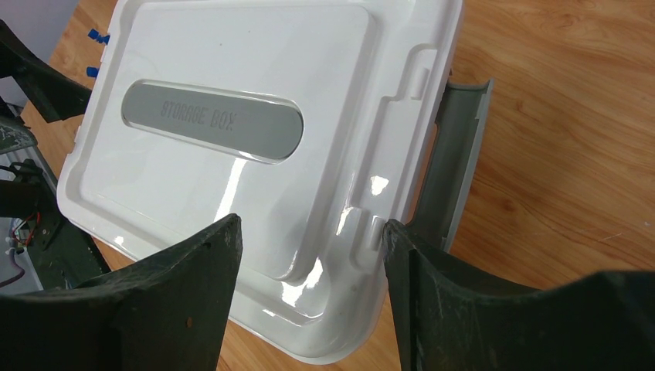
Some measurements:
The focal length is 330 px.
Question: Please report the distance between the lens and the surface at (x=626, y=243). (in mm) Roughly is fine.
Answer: About 227 mm.

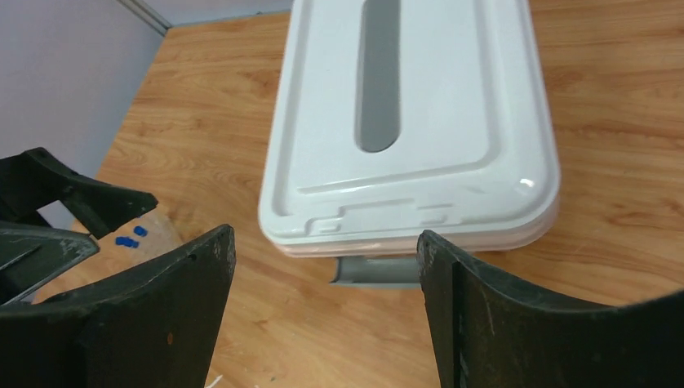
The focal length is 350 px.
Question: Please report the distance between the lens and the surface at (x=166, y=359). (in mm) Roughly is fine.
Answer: About 90 mm.

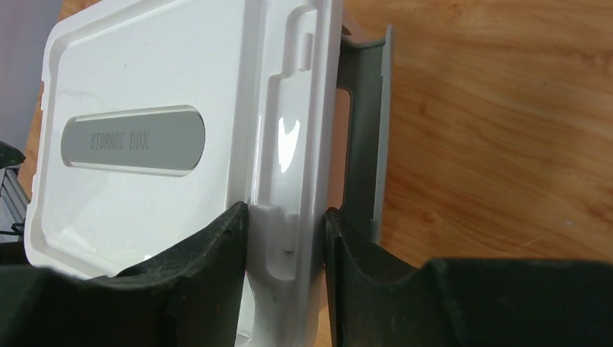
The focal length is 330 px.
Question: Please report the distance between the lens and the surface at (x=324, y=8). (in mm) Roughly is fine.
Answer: About 127 mm.

